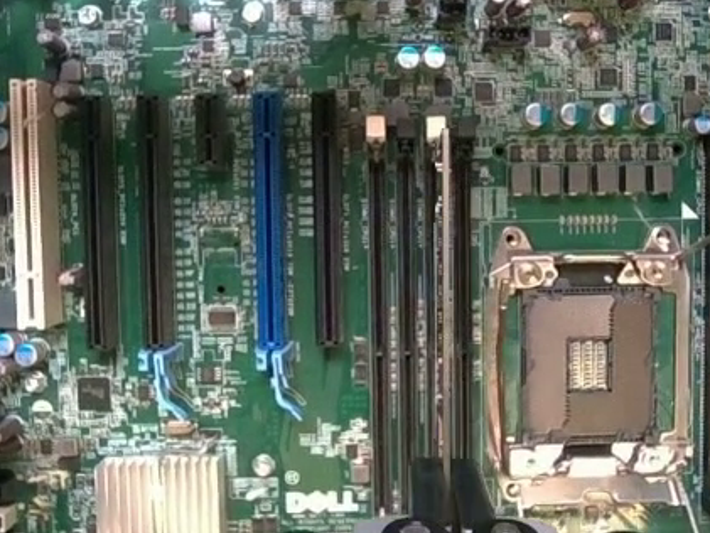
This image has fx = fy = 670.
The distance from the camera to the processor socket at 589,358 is 24.7 centimetres.
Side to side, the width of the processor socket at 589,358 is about 7.8 centimetres.
